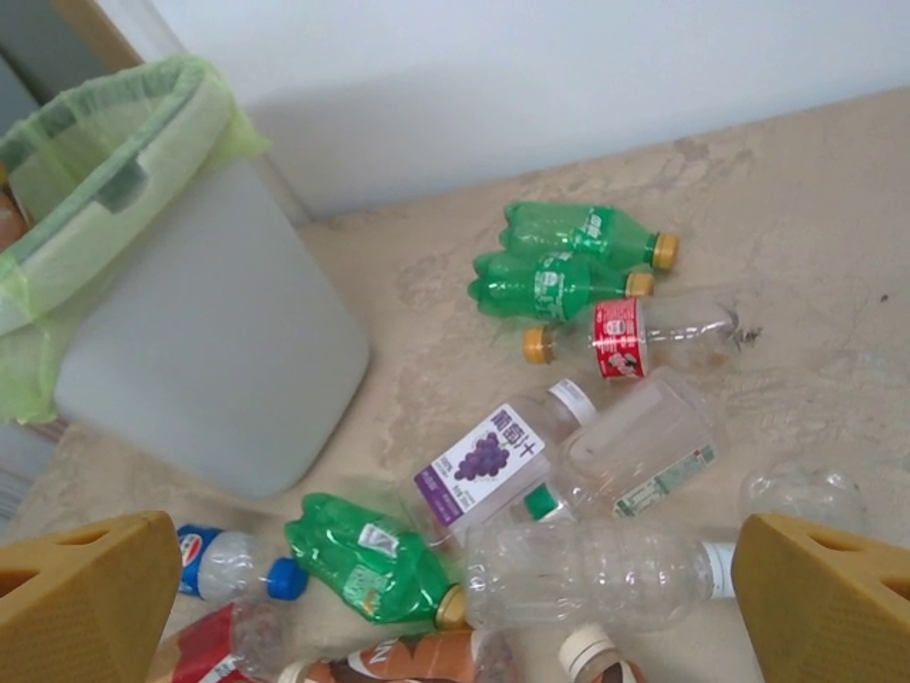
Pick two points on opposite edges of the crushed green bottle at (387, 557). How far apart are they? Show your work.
Real size ≈ 6.7 cm
Edges: (351, 607), (409, 529)
Apparent size = √((409 − 351)² + (607 − 529)²) = 97 px
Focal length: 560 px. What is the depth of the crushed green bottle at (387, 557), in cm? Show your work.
Depth = focal length × real size ÷ apparent size = 560 × 6.7 ÷ 97 = 38.7 cm
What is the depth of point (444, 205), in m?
0.697
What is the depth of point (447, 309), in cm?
58.1
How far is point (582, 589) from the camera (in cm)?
31.5
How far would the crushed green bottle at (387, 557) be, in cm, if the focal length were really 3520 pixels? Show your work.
Depth = focal length × real size ÷ apparent size = 3520 × 6.7 ÷ 97 = 243.1 cm
